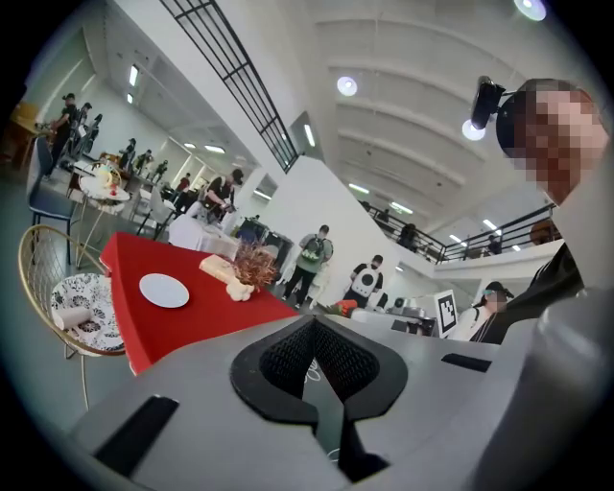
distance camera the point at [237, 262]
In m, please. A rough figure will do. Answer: approx. 0.56 meters
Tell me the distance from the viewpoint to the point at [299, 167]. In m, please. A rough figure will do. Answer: approx. 4.15 meters
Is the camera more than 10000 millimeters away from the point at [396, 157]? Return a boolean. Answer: false
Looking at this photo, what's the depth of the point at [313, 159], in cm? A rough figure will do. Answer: approx. 412 centimeters
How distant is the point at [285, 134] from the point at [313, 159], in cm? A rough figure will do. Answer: approx. 111 centimeters
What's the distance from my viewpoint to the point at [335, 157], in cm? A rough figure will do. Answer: approx. 628 centimeters
